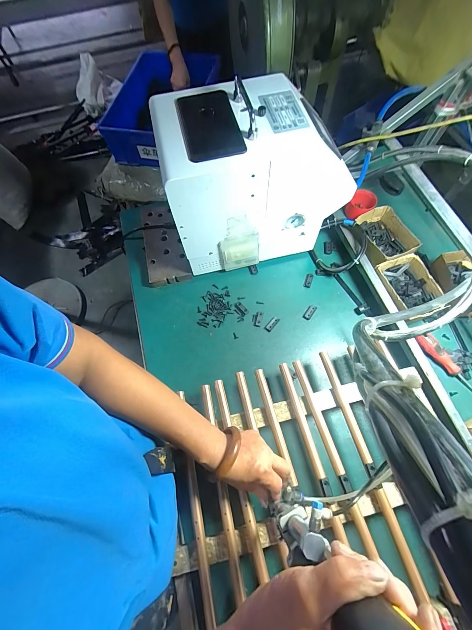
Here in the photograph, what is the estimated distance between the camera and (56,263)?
1833mm

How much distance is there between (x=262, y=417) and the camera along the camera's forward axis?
49.3 cm

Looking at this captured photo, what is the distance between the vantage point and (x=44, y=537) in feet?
0.599

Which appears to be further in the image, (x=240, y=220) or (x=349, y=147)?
(x=349, y=147)

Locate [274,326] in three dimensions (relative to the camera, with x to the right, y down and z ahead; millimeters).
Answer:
(87, 25, 615)

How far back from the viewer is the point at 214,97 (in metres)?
0.514

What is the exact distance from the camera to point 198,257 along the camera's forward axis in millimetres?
603

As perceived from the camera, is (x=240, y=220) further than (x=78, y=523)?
Yes

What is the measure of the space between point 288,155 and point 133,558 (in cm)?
53.5

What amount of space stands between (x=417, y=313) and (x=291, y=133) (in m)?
0.334

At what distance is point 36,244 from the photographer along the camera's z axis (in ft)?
6.235

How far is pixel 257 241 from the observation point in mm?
591

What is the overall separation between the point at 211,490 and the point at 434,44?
1.449 meters

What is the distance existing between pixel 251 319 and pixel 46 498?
48.2 centimetres

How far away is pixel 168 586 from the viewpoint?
1.089 feet

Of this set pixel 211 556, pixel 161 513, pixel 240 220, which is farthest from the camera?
pixel 240 220

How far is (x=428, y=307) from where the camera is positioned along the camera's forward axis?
366mm

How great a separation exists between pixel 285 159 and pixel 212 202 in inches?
5.30

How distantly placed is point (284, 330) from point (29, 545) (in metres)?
0.513

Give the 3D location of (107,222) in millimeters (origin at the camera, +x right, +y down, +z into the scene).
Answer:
(-893, -638, 1901)

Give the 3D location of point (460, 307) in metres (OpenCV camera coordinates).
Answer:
(0.325, -0.010, 0.395)

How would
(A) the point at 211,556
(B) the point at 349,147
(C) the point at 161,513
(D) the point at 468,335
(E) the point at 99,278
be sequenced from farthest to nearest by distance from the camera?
(E) the point at 99,278 → (B) the point at 349,147 → (D) the point at 468,335 → (A) the point at 211,556 → (C) the point at 161,513

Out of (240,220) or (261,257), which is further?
(261,257)
